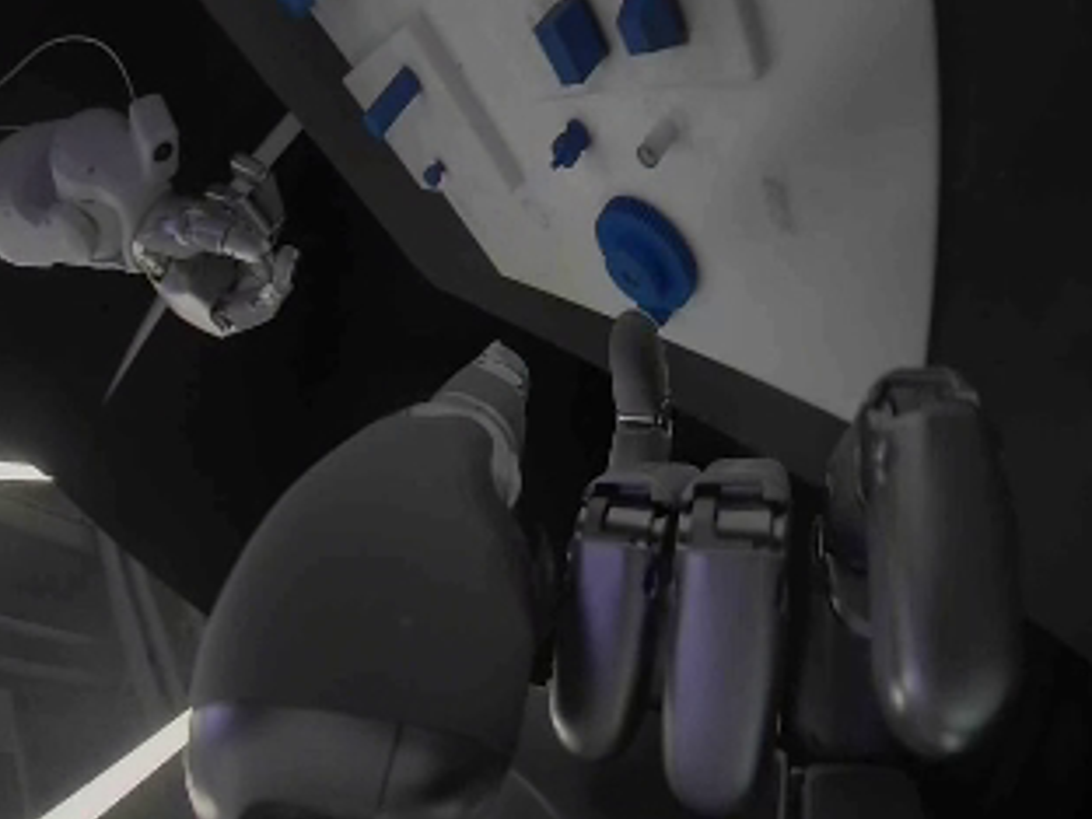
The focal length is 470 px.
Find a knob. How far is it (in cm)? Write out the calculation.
Position in the image: (642, 253)
Endpoints: (602, 214), (689, 300)
Size in pixels = √((689 − 602)² + (300 − 214)²) = 122 px
Real size ≈ 5.4 cm
Depth = focal length × real size / size in pixels = 470 × 5.4 / 122 = 20.8 cm
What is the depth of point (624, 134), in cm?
18.6
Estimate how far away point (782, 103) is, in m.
0.122
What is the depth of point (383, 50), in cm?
24.1
